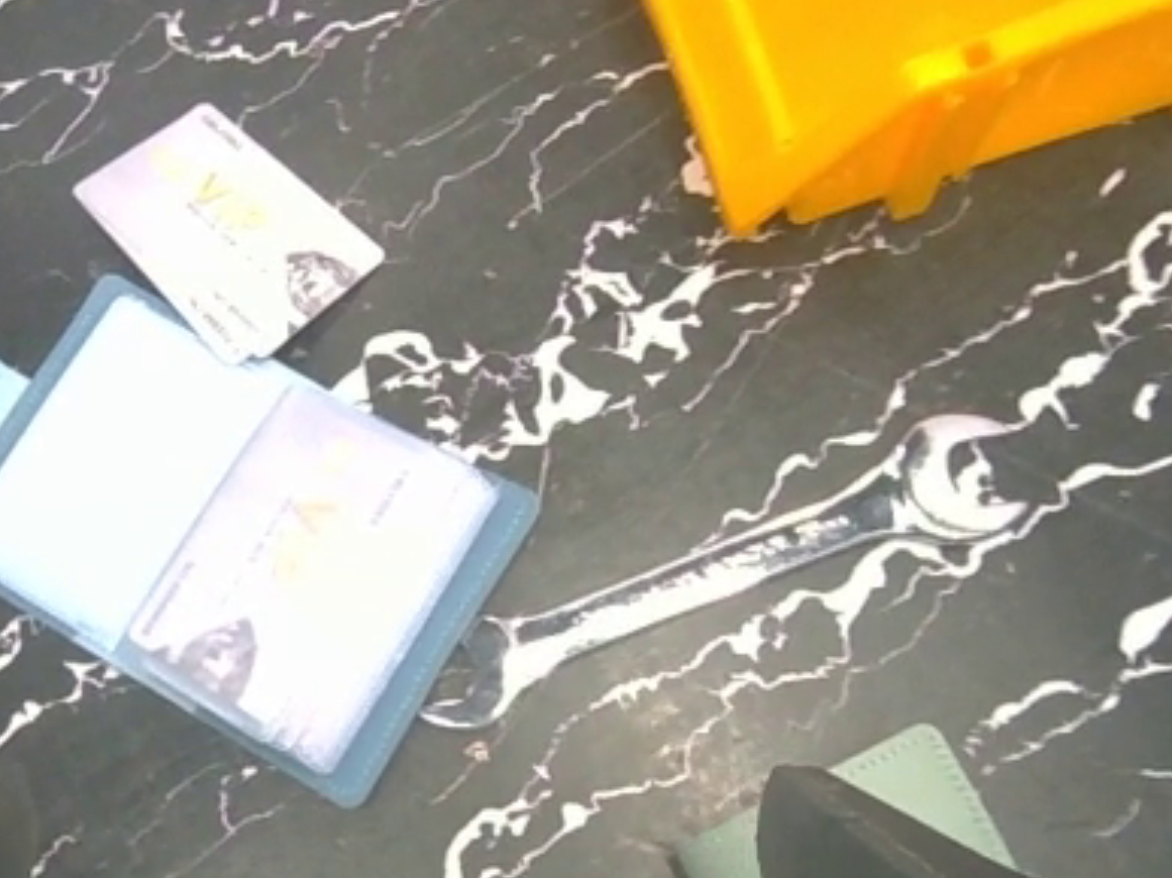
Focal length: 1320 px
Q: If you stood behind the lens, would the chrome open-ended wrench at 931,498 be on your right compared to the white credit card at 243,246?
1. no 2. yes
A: 2
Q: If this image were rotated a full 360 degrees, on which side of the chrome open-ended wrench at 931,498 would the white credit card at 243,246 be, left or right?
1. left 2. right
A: 1
